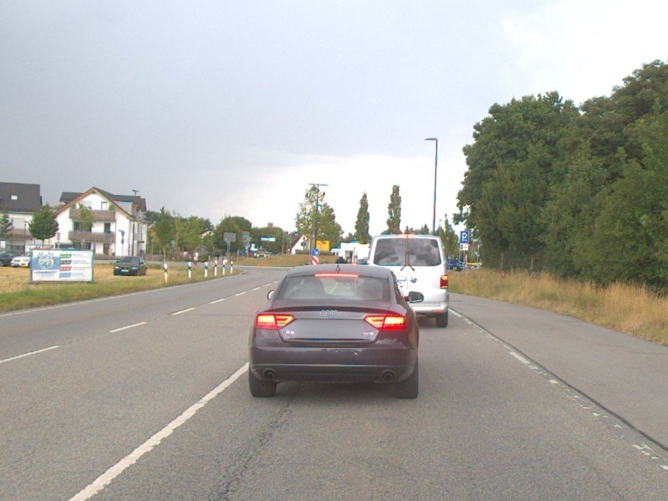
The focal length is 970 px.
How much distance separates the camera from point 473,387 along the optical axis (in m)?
11.3

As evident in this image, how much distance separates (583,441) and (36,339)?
12103mm

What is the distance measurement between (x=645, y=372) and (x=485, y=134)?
203 feet

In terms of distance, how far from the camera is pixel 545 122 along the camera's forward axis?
72841 mm

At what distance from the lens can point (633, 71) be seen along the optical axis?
54660 mm

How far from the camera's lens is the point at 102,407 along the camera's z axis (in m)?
9.86

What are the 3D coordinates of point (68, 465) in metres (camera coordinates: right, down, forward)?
(-1.91, 1.48, 7.15)

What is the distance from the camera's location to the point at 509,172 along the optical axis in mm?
60632

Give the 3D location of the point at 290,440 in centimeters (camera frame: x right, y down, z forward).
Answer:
(-36, 152, 817)

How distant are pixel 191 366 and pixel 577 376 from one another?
527 cm

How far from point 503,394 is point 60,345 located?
344 inches

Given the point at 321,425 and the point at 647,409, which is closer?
the point at 321,425

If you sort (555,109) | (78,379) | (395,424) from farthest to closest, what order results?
(555,109)
(78,379)
(395,424)

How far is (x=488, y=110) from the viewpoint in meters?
76.1

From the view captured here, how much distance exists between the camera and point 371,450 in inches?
304

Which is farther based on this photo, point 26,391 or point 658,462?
point 26,391

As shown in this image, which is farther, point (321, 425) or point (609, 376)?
point (609, 376)

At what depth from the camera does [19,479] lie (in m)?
6.80

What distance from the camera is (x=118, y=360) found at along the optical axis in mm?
14172

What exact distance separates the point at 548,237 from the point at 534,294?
11.7 metres

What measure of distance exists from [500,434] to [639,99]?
163ft

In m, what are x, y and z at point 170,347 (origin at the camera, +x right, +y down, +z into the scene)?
(-2.70, 1.54, 16.35)

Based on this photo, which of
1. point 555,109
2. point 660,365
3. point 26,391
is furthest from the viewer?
point 555,109
